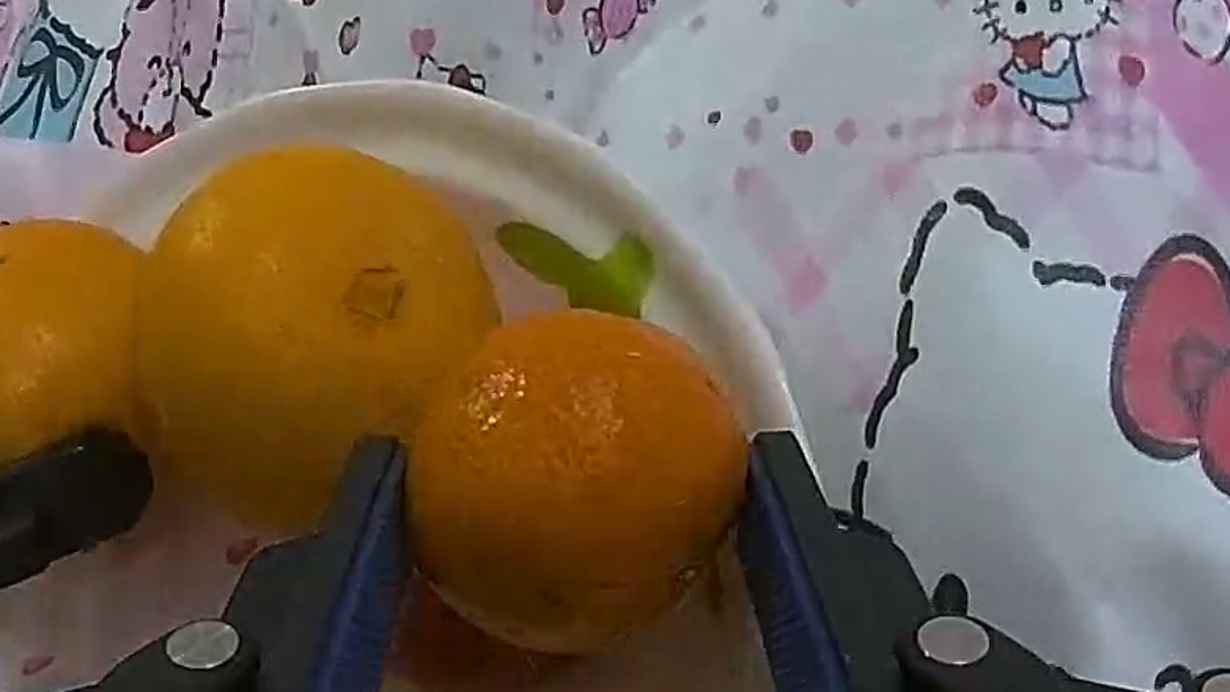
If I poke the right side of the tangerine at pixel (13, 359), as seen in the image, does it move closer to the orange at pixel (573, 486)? no
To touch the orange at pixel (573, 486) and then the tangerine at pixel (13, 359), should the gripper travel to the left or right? left
